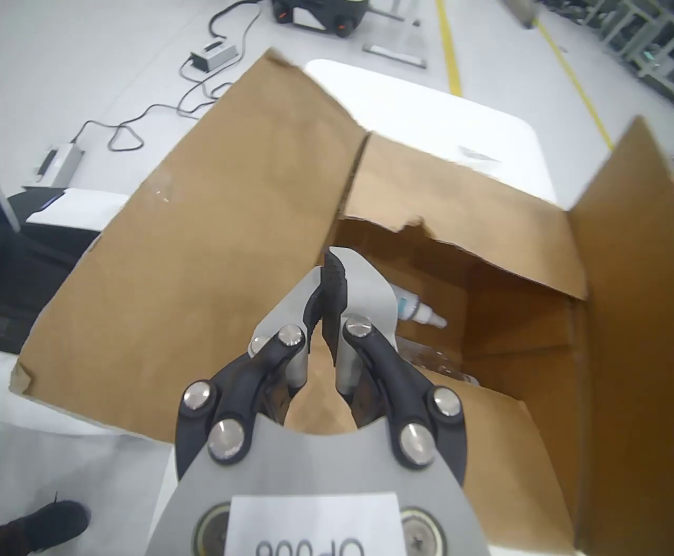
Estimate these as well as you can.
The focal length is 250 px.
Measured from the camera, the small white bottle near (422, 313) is 0.325m away.
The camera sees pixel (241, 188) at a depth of 0.177m.
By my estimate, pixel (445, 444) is 0.061m from the camera.
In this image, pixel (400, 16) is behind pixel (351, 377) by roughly 1.878m.
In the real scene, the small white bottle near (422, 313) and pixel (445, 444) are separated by 0.282m, point to point.
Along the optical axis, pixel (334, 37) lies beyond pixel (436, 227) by 1.526m.
